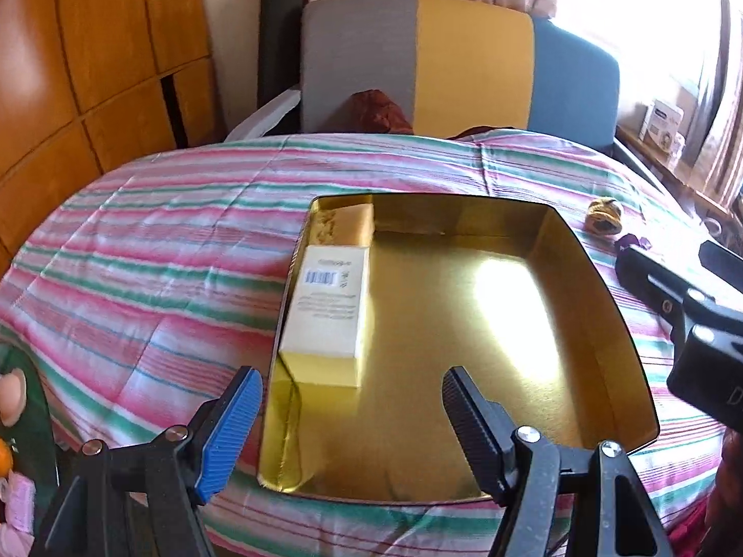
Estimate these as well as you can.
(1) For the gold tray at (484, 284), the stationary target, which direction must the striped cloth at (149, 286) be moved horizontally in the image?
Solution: Right.
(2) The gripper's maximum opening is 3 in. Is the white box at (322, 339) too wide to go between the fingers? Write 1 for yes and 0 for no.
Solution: 0
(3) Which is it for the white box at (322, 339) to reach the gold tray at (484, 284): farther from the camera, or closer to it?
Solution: Farther.
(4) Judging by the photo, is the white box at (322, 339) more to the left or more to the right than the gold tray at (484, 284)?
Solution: Left.
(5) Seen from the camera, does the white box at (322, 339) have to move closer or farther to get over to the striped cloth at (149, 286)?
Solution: Farther.
